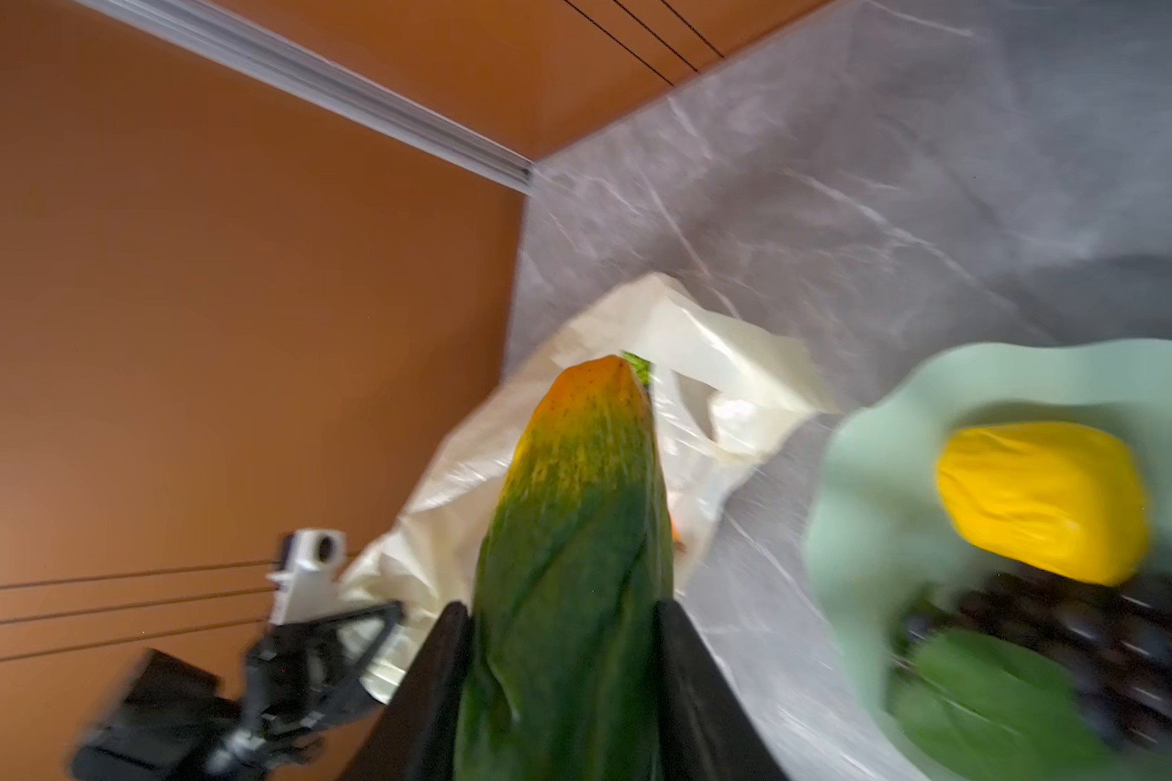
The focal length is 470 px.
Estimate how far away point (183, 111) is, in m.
0.58
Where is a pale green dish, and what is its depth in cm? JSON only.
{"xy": [1118, 399], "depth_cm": 22.3}
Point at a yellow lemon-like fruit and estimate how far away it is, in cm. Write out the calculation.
Location: (1040, 484)
Endpoints: (1024, 561), (1069, 423)
Size in the image = √((1069 - 1024)² + (561 - 423)²) = 145 px
Real size ≈ 6.6 cm
Depth = focal length · real size / size in the image = 470 · 6.6 / 145 = 21.4 cm
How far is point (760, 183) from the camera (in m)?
0.45
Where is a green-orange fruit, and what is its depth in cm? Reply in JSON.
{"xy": [556, 719], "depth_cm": 7.0}
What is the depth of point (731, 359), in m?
0.25
